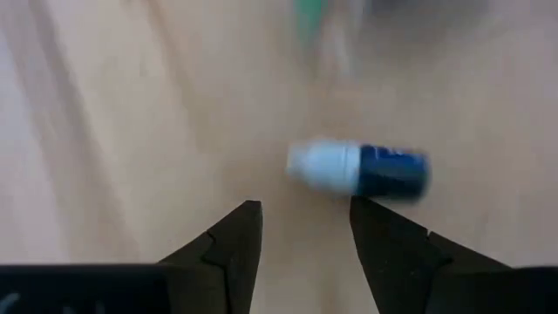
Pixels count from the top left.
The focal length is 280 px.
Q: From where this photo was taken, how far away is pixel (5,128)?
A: approximately 12.0 cm
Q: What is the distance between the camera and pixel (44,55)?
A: approximately 11.9 cm
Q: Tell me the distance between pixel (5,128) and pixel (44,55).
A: approximately 3.6 cm
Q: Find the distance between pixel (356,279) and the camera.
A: approximately 10.8 cm
